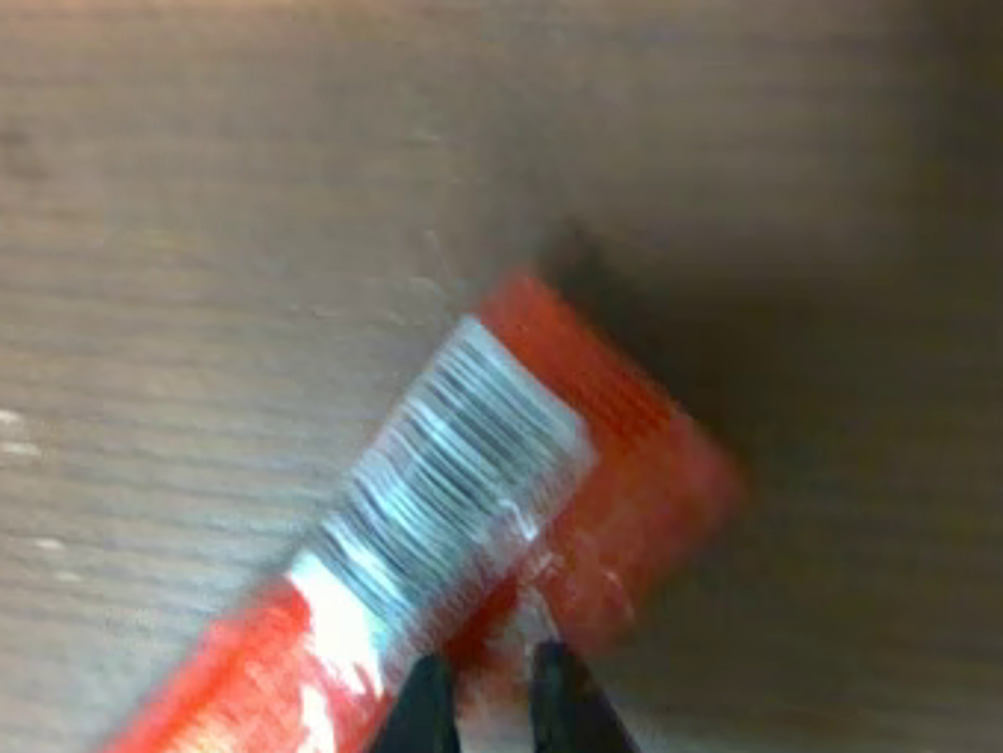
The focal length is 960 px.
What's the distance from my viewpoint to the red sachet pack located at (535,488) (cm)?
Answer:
10.2
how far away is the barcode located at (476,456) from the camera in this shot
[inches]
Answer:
4.1
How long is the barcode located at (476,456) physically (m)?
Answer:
0.032
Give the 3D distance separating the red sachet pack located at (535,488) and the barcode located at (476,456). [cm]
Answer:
0.7
